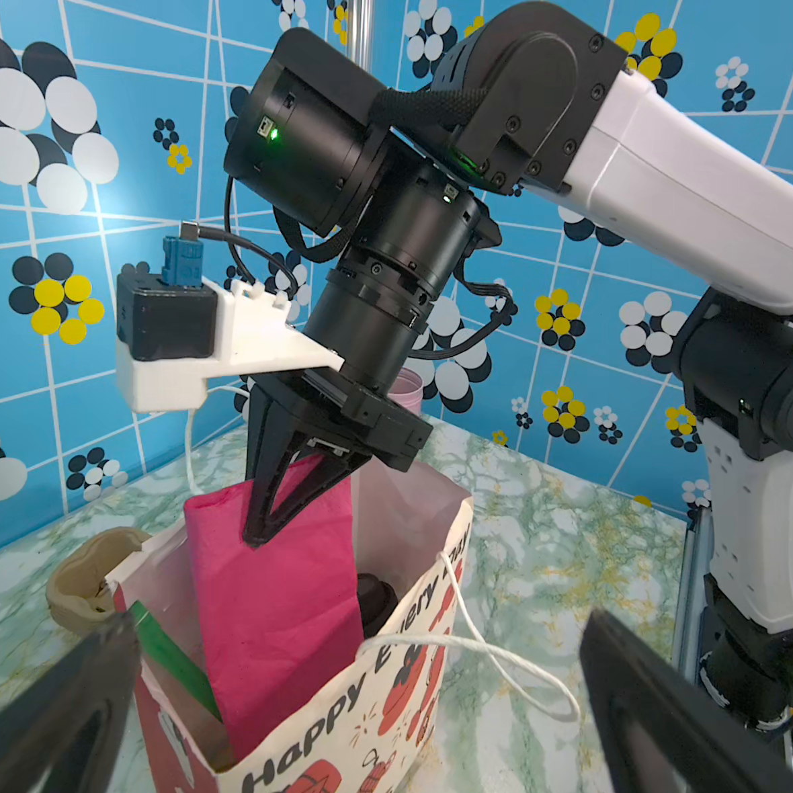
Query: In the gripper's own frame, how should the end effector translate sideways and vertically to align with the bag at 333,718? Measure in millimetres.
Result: left by 9, then down by 138
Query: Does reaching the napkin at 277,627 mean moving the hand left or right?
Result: left
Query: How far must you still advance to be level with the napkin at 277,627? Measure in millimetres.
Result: 115
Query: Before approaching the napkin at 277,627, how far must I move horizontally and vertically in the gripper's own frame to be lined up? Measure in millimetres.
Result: left by 45, then down by 158
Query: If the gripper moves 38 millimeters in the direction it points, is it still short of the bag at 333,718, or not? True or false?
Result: True.
